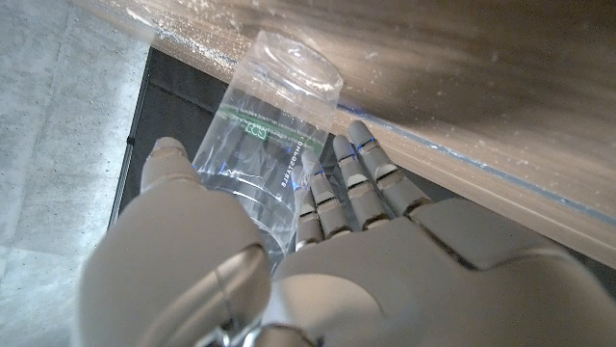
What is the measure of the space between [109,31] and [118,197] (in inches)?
21.57

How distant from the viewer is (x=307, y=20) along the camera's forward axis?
0.089 metres

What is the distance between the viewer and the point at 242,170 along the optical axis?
11.4 centimetres

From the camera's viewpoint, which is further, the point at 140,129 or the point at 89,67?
the point at 140,129

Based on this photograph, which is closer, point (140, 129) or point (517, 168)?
point (517, 168)

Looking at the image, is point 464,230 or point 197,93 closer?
point 464,230

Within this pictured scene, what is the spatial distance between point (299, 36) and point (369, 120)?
11.2 centimetres

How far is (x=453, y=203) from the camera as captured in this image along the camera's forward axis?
6.8 centimetres

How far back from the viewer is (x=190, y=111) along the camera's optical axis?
2.267 feet

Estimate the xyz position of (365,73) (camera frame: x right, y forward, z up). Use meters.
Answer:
(0.031, 0.108, 0.049)

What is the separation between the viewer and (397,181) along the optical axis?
10.2 cm

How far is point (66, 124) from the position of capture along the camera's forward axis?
0.700 metres

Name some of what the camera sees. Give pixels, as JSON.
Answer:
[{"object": "cup", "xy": [266, 158]}]

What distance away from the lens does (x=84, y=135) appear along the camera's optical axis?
29.47 inches

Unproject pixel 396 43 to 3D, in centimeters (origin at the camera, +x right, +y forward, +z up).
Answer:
(3.2, 7.4, 4.3)

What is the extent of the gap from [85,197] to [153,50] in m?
0.581

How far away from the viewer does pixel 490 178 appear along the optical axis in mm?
177

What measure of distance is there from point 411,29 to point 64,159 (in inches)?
42.55
